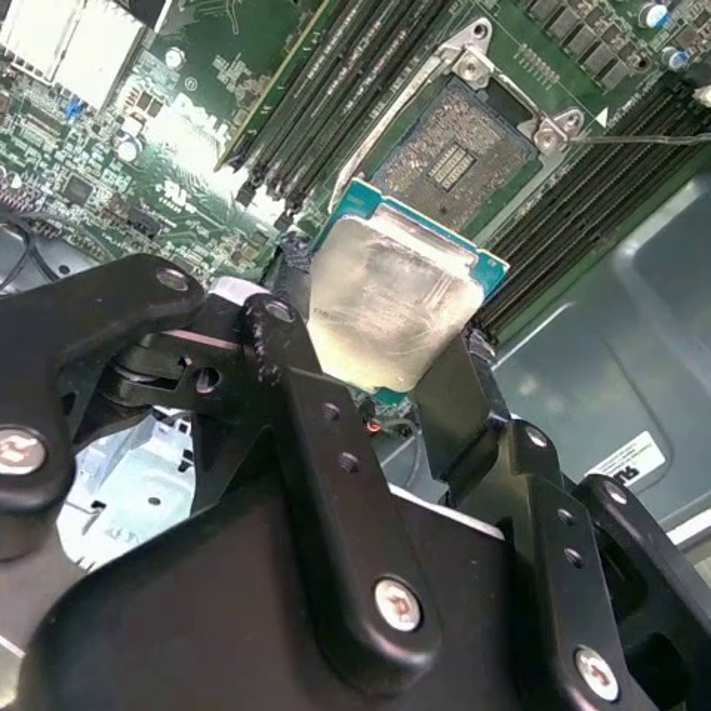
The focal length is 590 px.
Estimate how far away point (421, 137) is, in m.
0.255
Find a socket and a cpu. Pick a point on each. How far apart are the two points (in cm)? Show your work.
Socket: pixel (467, 141), depth ≈ 25.5 cm
Cpu: pixel (393, 304), depth ≈ 14.5 cm
Difference across the image ≈ 9.1 cm
Depth difference = 25.5 - 14.5 = 11.0 cm
Total distance = √(difference across the image² + depth difference²) = √(9.1² + 11.0²) = 14.3 cm
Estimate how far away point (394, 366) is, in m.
0.156
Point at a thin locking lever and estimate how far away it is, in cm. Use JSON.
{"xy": [651, 138], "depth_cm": 24.6}
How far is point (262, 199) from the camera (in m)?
0.272
